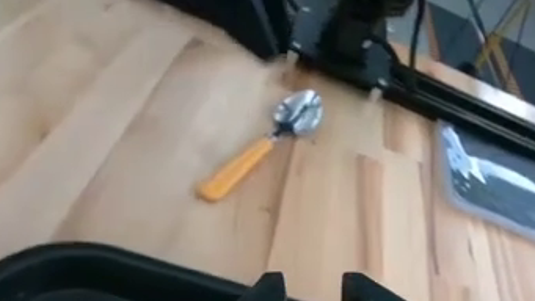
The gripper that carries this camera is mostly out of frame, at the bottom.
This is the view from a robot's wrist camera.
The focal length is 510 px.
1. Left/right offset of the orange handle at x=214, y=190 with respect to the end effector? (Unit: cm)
5.5 centimeters left.
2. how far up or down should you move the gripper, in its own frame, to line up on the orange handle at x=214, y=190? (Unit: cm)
7.2 centimeters down.
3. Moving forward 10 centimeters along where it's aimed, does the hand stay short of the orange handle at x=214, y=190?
yes
